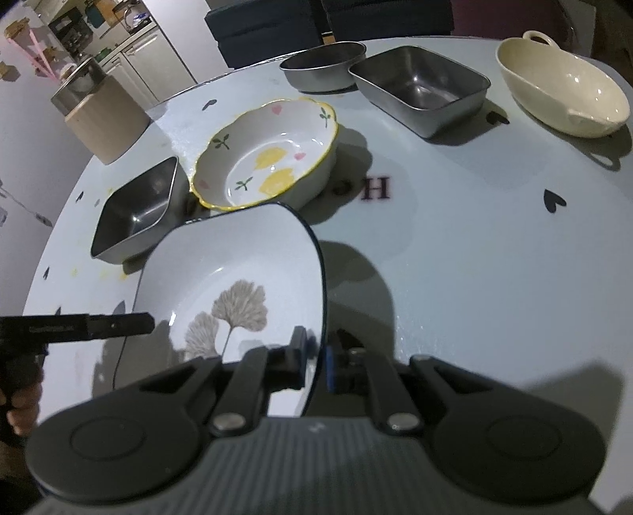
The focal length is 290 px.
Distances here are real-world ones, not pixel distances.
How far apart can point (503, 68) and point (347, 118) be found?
0.176m

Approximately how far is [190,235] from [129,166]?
349mm

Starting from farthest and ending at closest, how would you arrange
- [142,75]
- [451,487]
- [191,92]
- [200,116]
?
[142,75] → [191,92] → [200,116] → [451,487]

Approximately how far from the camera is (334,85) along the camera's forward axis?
297 mm

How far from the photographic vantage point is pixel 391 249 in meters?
0.203

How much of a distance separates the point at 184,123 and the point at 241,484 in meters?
0.497

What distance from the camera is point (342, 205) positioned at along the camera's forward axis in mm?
232

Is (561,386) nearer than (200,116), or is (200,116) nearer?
(561,386)

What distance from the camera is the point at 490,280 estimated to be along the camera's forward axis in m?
0.173

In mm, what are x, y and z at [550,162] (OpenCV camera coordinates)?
(208, -98, 192)

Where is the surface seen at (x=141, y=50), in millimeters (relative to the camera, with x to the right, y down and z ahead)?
(-1283, -1596, 1382)

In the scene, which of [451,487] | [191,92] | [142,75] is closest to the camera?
[451,487]

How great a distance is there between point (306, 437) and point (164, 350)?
177 mm

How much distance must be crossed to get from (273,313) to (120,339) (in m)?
0.195

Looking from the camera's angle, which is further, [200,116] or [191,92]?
[191,92]

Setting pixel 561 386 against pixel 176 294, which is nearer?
pixel 561 386

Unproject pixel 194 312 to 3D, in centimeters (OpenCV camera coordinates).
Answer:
(-8.8, 2.9, 19.6)

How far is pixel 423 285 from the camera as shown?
186 mm

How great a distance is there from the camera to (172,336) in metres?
0.195

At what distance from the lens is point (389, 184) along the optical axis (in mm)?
228

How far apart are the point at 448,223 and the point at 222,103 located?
1.250 ft

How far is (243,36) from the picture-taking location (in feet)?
2.236

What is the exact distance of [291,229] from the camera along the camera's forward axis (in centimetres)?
16.3
